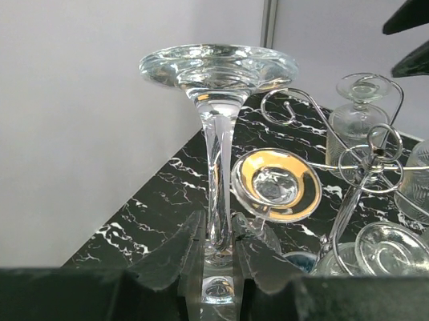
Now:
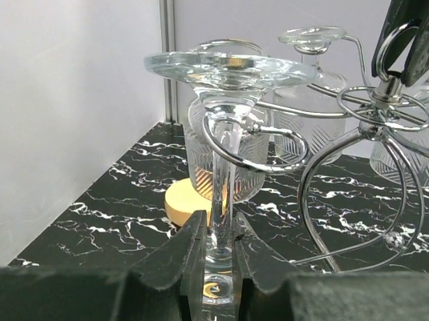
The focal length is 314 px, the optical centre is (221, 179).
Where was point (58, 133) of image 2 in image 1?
[167, 105]
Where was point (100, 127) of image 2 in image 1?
hidden
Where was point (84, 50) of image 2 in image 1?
[194, 31]
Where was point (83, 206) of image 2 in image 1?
[179, 161]
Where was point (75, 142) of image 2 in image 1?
[179, 110]
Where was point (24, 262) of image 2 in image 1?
[137, 203]
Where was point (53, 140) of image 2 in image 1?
[163, 111]
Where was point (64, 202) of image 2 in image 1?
[166, 157]
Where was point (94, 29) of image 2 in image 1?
[204, 10]
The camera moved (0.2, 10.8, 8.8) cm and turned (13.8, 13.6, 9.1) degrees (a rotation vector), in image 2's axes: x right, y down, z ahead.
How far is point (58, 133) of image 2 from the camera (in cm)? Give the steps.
Same point in image 1: (167, 105)
Lens distortion: small
Corrected for the turn = (167, 105) rotated by (-13.8, -13.6, -9.1) degrees = (82, 195)
Shift in y = 195 - 133 = 62 px
Pixels from centre = 195 - 179 = 16 px
Depth = (focal length × move down - pixels from centre × move ahead) / shift = (314 × 10.8 - 16 × 8.8) / 62 = (3391.2 - 140.8) / 62 = 3250.4 / 62 = 52.4 cm
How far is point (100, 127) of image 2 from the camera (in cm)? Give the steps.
Same point in image 1: hidden, so can't triangulate
Estimated depth ≈ 62.6 cm
